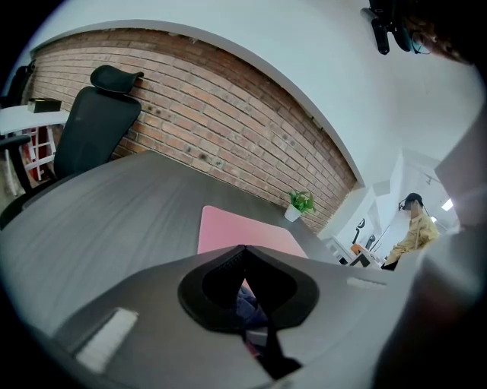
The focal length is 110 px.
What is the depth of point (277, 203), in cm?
89.2
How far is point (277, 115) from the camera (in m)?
0.614
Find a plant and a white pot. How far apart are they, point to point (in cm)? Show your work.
Plant: pixel (301, 200), depth ~ 70.9 cm
White pot: pixel (293, 213), depth ~ 70.2 cm
Offset across the image ~ 9.9 cm
Depth offset = 70.9 - 70.2 = 0.7 cm
Distance = sqrt(offset across the image**2 + depth offset**2) = sqrt(9.9**2 + 0.7**2) = 9.9 cm
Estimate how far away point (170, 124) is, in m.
0.511
